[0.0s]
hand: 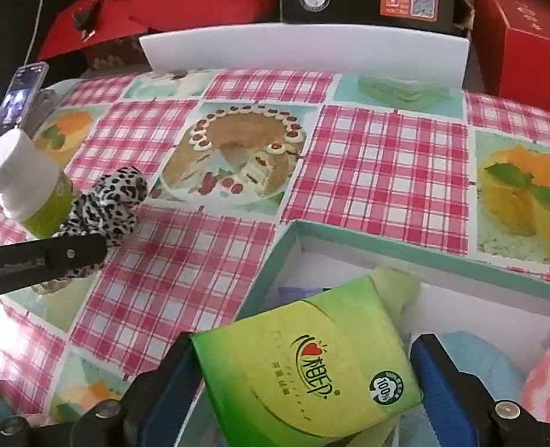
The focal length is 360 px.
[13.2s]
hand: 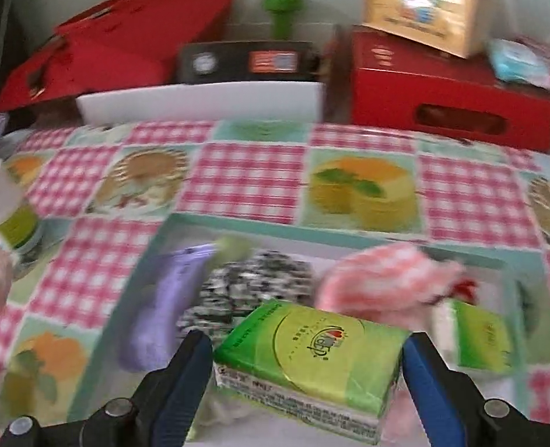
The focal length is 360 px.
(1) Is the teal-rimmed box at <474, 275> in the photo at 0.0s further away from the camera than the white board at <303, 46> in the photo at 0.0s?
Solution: No.
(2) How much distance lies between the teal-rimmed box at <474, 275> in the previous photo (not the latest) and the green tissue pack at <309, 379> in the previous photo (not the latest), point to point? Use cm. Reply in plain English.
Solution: From the teal-rimmed box at <474, 275> in the previous photo (not the latest) to the green tissue pack at <309, 379> in the previous photo (not the latest) it is 12 cm.
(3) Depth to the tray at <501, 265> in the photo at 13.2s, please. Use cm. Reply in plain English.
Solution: In camera coordinates, the tray at <501, 265> in the photo at 13.2s has a depth of 24 cm.
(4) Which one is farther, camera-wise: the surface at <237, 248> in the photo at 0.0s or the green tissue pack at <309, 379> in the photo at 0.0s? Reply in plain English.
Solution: As for the surface at <237, 248> in the photo at 0.0s and the green tissue pack at <309, 379> in the photo at 0.0s, the farther away is the surface at <237, 248> in the photo at 0.0s.
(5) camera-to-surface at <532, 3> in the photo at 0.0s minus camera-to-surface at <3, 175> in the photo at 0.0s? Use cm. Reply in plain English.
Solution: The depth gap between the surface at <3, 175> in the photo at 0.0s and the farther surface at <532, 3> in the photo at 0.0s is 13 cm.
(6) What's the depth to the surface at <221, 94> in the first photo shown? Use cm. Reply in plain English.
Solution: The camera depth at the surface at <221, 94> in the first photo shown is 33 cm.
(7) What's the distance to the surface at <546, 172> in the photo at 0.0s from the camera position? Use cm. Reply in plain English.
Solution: In camera coordinates, the surface at <546, 172> in the photo at 0.0s has a depth of 22 cm.
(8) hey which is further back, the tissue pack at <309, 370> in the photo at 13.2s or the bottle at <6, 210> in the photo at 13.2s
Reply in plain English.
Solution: Measured from the camera, the farther of the tissue pack at <309, 370> in the photo at 13.2s and the bottle at <6, 210> in the photo at 13.2s is the bottle.
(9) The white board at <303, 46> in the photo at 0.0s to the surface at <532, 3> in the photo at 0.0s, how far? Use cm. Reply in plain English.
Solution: The segment joining the white board at <303, 46> in the photo at 0.0s and the surface at <532, 3> in the photo at 0.0s has a length of 33 cm.
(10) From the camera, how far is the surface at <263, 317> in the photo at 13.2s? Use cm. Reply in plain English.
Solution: The depth of the surface at <263, 317> in the photo at 13.2s is 12 cm.
